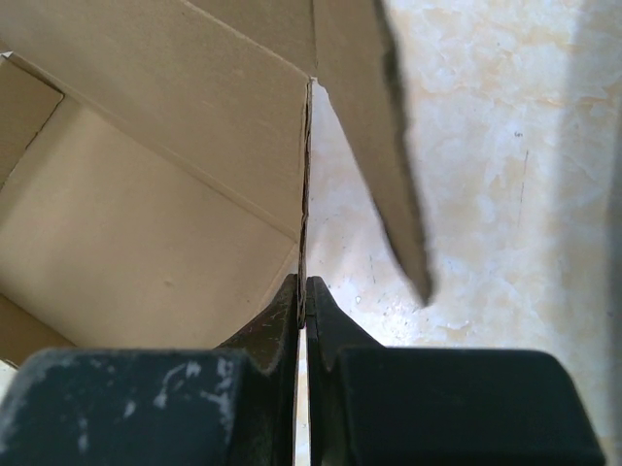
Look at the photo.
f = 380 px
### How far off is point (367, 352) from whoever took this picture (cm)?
Looks like 3 cm.

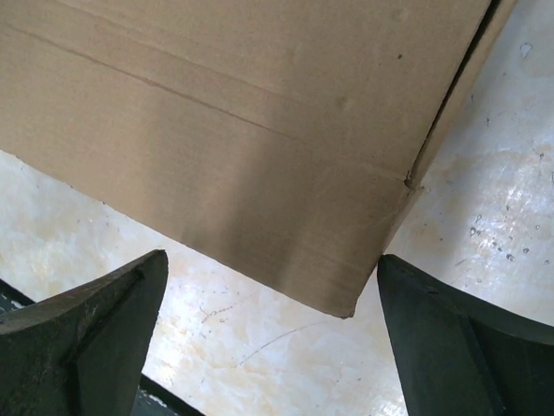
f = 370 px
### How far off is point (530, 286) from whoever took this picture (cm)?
Looks like 18 cm.

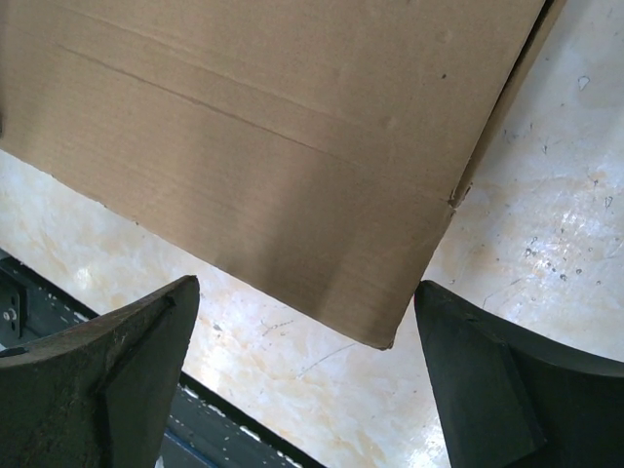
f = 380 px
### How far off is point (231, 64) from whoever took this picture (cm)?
Looks like 14 cm.

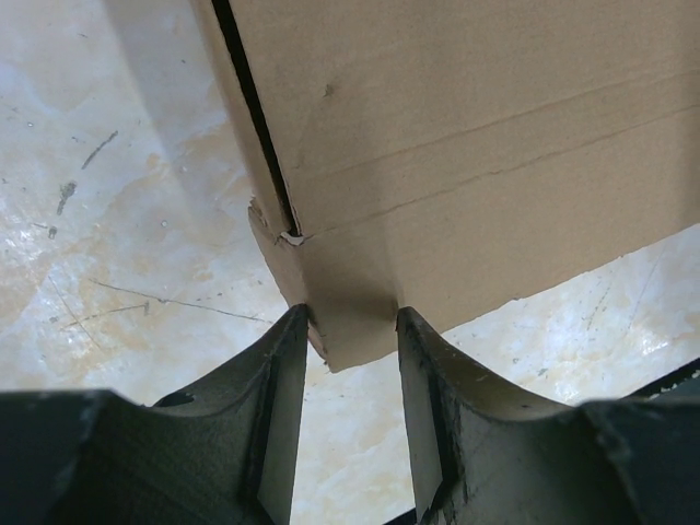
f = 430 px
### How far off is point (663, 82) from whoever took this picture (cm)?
Looks like 15 cm.

